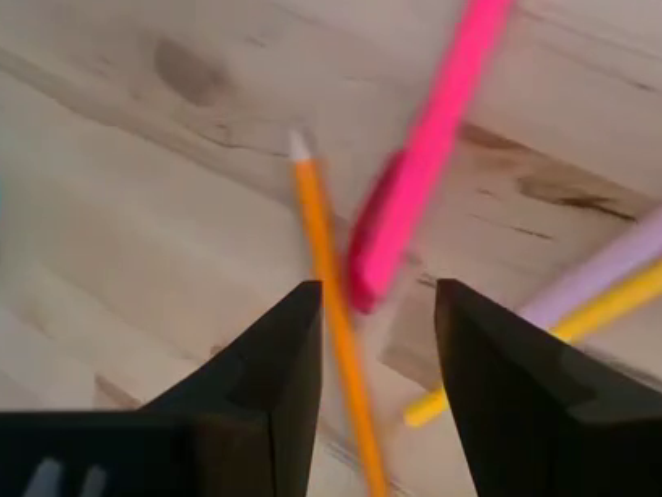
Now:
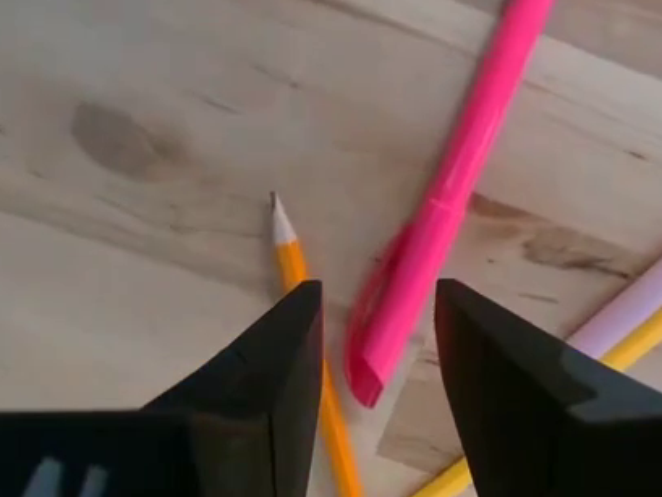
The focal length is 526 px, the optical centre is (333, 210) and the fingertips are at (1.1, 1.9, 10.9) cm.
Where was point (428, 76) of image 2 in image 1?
[426, 10]
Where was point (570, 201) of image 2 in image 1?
[567, 137]
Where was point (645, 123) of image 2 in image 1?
[654, 52]
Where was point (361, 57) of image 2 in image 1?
out of view
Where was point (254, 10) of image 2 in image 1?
out of view
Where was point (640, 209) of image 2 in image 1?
[644, 146]
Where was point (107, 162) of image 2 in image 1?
[178, 88]
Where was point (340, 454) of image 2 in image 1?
[345, 358]
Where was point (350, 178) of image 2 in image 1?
[358, 105]
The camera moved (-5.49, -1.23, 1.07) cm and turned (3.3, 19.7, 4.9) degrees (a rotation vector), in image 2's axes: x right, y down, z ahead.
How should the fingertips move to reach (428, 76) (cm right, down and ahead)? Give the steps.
Match in image 1: (426, 10)
Lens distortion: small
Without the rotation = (426, 10) rotated by (-3.3, -19.7, -4.9) degrees = (227, 44)
Disparity in x = 227 - 428 = -201 px
Pixels from centre = 227 - 333 = -106 px
Depth = (focal length * move right - pixels from centre * move ahead) / disparity = (526 * (-5.49) - (-106) * 1.07) / (-201) = (-2887.74 - (-113.42)) / (-201) = -2774.32 / (-201) = 13.8 cm
Right of the camera = (x - centre x) * depth / focal length = (428 - 333) * 13.8 / 526 = 2.5 cm
Down from the camera = (y - centre y) * depth / focal length = (76 - 210) * 13.8 / 526 = -3.5 cm
From the fingertips = (right, down, depth) - fingertips = (2.5, -3.5, 13.8) - (1.1, 1.9, 10.9) = (1.4, -5.4, 2.9) cm
Is that point where the fingertips would close? no
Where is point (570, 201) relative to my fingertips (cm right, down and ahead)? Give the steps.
Match in image 1: (567, 137)
Lens distortion: small
Without the rotation = (567, 137) rotated by (-3.3, -19.7, -4.9) degrees = (367, 162)
Disparity in x = 367 - 570 = -203 px
Pixels from centre = 367 - 333 = 34 px
Depth = (focal length * move right - pixels from centre * move ahead) / disparity = (526 * (-5.49) - 34 * 1.07) / (-203) = (-2887.74 - 36.38) / (-203) = -2924.12 / (-203) = 14.4 cm
Right of the camera = (x - centre x) * depth / focal length = (570 - 333) * 14.4 / 526 = 6.5 cm
Down from the camera = (y - centre y) * depth / focal length = (201 - 210) * 14.4 / 526 = -0.2 cm
From the fingertips = (right, down, depth) - fingertips = (6.5, -0.2, 14.4) - (1.1, 1.9, 10.9) = (5.4, -2.1, 3.5) cm
Is that point where the fingertips would close? no
